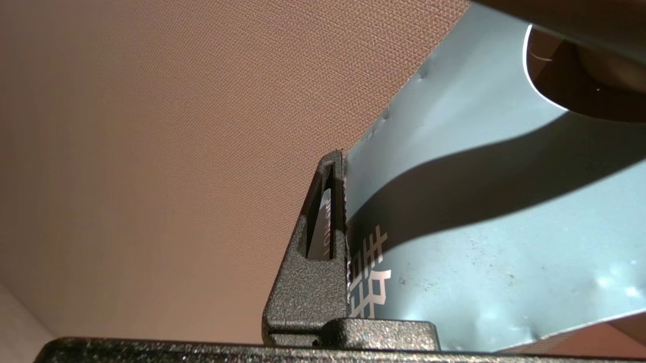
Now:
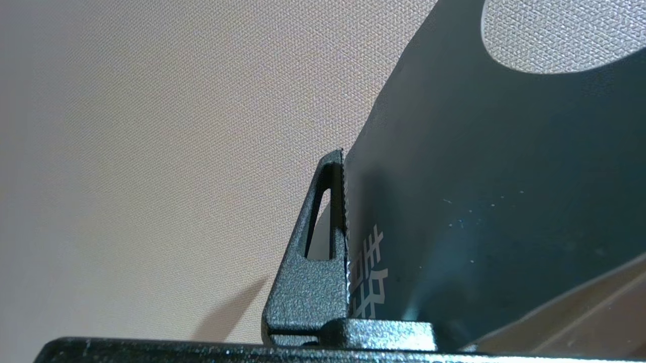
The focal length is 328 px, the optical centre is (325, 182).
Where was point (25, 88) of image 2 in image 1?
[43, 91]
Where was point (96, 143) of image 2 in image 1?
[94, 125]
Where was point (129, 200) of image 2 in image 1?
[126, 166]
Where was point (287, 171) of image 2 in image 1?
[209, 121]
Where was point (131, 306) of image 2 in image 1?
[152, 250]
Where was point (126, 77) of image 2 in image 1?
[94, 68]
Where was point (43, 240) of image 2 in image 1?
[89, 208]
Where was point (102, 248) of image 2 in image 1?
[122, 207]
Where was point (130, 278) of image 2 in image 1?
[145, 228]
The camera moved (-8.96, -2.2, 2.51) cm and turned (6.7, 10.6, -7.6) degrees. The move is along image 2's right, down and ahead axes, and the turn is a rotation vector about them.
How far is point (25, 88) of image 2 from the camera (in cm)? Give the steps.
Same point in image 1: (43, 91)
Lens distortion: small
Corrected for the turn = (43, 91) rotated by (-6.7, -10.6, 7.6) degrees = (-54, 71)
Disparity in x = -54 − 25 = -79 px
Pixels from centre = -54 − 325 = -379 px
Depth = (focal length × move right − pixels from centre × move ahead) / disparity = (328 × (-8.96) − (-379) × 2.51) / (-79) = (-2938.88 − (-951.29)) / (-79) = -1987.59 / (-79) = 25.2 cm
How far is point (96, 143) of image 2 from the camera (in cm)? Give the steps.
Same point in image 1: (94, 125)
Lens distortion: small
Corrected for the turn = (94, 125) rotated by (-6.7, -10.6, 7.6) degrees = (4, 119)
Disparity in x = 4 − 96 = -92 px
Pixels from centre = 4 − 325 = -321 px
Depth = (focal length × move right − pixels from centre × move ahead) / disparity = (328 × (-8.96) − (-321) × 2.51) / (-92) = (-2938.88 − (-805.71)) / (-92) = -2133.17 / (-92) = 23.2 cm
